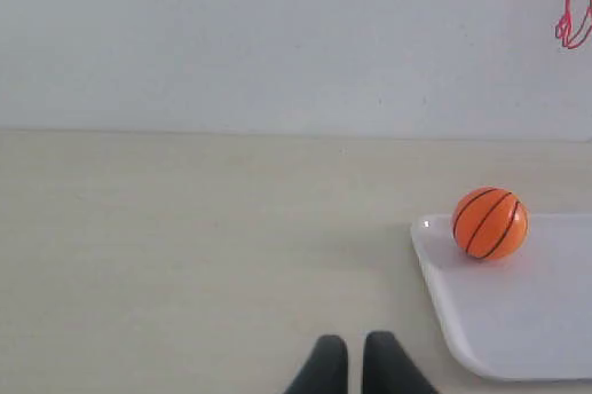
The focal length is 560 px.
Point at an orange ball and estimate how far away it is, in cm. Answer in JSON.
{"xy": [490, 223], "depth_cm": 43.3}
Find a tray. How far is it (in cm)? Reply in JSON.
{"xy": [585, 308], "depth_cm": 42.2}
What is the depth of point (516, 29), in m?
0.617
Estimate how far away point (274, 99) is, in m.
0.637
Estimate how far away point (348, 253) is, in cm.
47.1
